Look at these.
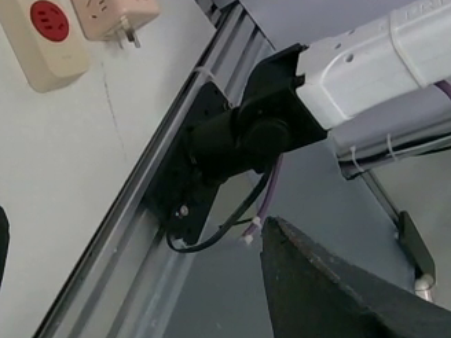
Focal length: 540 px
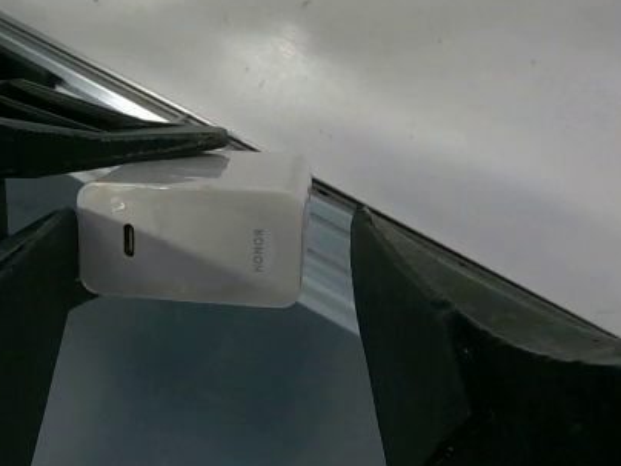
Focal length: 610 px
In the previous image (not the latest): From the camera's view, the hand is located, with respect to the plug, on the right.
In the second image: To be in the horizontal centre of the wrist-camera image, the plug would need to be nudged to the right.
